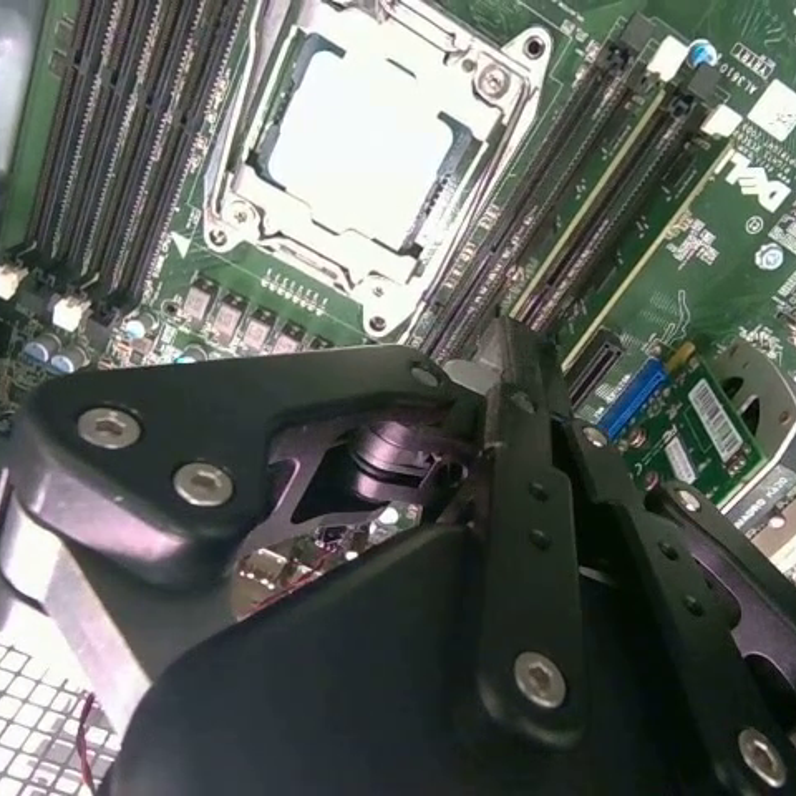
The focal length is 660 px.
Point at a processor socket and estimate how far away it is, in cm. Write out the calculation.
Position in the image: (393, 116)
Endpoints: (269, 85), (484, 197)
Size in the image = √((484 - 269)² + (197 - 85)²) = 242 px
Physical size ≈ 6.6 cm
Depth = focal length · physical size / size in the image = 660 · 6.6 / 242 = 18.0 cm
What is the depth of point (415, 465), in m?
0.12
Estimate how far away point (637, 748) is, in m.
0.07
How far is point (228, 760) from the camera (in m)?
0.05
